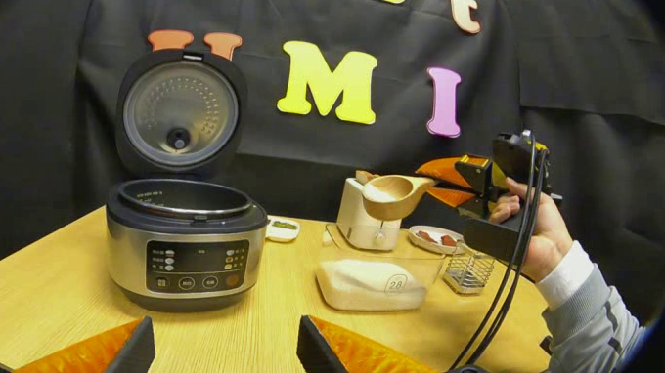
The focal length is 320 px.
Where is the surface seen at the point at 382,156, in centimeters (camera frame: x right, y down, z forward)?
(17.6, -11.3, 105.7)

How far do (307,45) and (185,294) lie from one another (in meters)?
0.94

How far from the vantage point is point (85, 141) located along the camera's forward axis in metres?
0.78

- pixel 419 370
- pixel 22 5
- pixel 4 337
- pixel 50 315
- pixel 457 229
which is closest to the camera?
pixel 419 370

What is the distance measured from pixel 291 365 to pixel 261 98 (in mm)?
864

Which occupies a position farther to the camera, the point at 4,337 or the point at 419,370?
the point at 4,337

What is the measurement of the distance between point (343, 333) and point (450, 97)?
1.12 metres

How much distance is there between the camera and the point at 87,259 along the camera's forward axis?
39.7 centimetres

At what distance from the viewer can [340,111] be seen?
3.322 ft

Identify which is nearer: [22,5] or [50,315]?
[50,315]

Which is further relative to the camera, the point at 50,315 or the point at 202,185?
the point at 202,185

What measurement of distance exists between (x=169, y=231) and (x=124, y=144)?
224mm

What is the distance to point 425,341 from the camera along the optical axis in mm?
401

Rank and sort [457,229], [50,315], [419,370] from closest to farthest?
[419,370]
[50,315]
[457,229]

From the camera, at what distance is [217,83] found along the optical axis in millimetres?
459

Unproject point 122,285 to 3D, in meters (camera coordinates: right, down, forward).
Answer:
(-0.238, 0.138, 0.288)

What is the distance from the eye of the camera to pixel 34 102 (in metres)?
0.57

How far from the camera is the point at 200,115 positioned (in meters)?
0.48

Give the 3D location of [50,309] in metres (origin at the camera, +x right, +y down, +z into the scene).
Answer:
(-0.337, 0.186, 0.241)

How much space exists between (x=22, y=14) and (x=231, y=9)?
2.305 ft

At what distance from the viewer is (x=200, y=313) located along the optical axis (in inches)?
14.16

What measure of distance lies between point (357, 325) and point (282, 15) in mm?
1050

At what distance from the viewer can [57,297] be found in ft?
0.89
